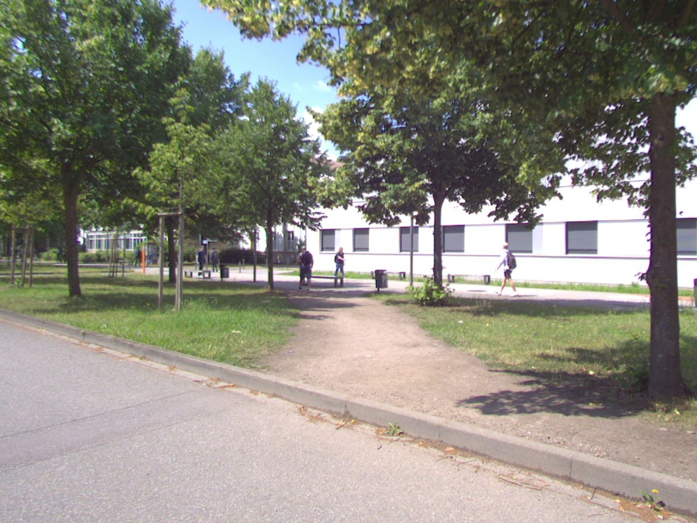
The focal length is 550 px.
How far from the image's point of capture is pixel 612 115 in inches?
232

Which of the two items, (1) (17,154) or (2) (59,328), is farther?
(1) (17,154)

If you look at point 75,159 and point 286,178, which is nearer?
point 75,159

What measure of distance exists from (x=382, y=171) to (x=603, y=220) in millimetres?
13953

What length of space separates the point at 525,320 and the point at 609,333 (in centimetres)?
214

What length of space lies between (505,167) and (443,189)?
2.04 meters

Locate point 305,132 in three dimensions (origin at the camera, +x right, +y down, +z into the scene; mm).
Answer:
(-1415, -4258, 18446)

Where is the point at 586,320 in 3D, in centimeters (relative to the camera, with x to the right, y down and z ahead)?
(484, 117, 1077)

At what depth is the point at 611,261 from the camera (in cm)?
2294

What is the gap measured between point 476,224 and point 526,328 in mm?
19070

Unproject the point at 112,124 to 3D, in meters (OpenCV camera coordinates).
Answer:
(-4.95, -2.83, 11.89)

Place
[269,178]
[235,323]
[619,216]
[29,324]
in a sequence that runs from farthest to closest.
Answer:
[619,216]
[269,178]
[29,324]
[235,323]

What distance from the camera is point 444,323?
33.6ft

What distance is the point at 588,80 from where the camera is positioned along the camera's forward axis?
3.51 meters

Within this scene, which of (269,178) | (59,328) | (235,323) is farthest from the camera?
(269,178)

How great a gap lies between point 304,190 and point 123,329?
936 cm

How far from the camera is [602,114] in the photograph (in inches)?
239

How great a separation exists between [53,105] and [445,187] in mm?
8765

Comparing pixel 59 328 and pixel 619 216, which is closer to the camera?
pixel 59 328

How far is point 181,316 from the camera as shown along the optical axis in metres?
10.2

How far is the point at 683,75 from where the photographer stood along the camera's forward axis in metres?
2.63

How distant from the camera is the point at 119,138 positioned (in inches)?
499

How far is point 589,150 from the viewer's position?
6909 mm
